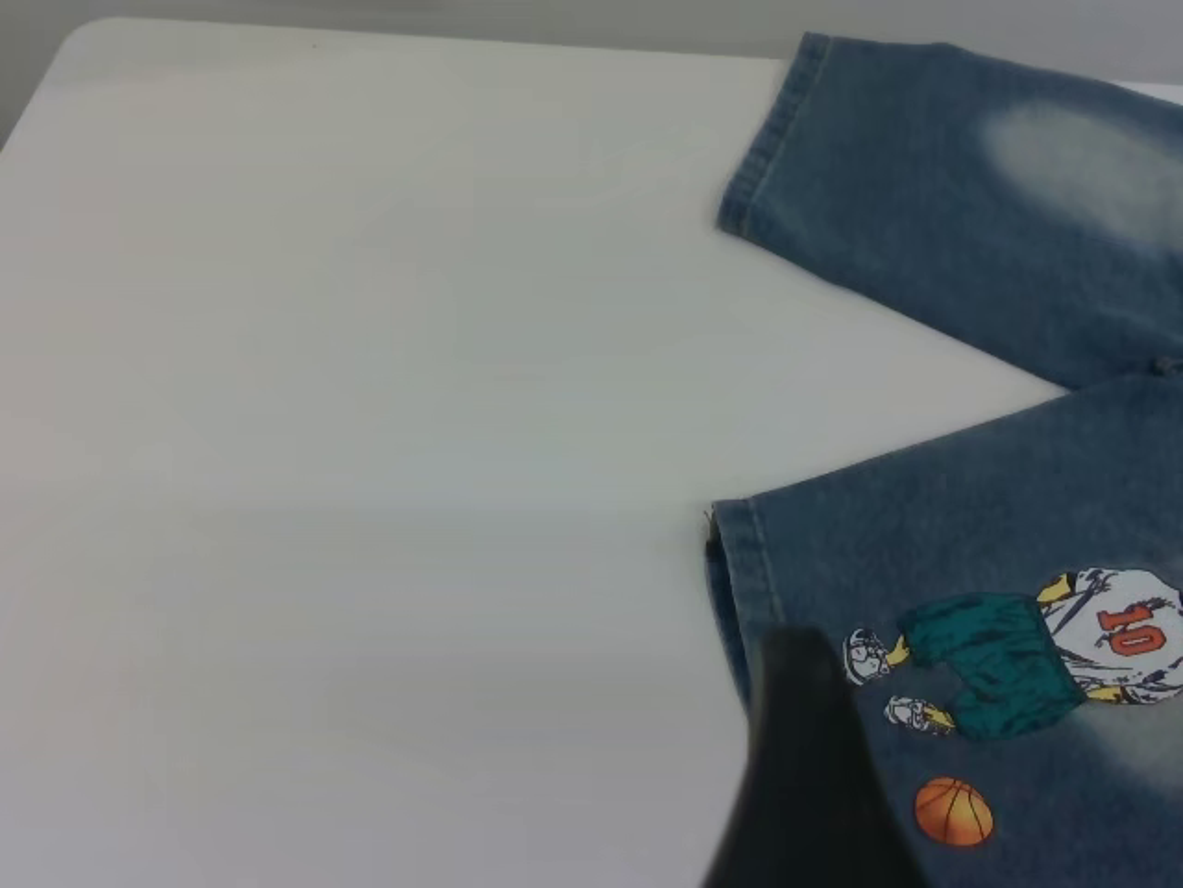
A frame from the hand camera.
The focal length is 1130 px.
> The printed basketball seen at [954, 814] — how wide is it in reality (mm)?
28mm
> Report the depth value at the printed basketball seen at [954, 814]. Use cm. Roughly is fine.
44cm
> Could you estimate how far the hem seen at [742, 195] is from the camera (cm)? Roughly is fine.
63cm
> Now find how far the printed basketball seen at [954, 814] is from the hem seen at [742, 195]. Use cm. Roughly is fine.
35cm
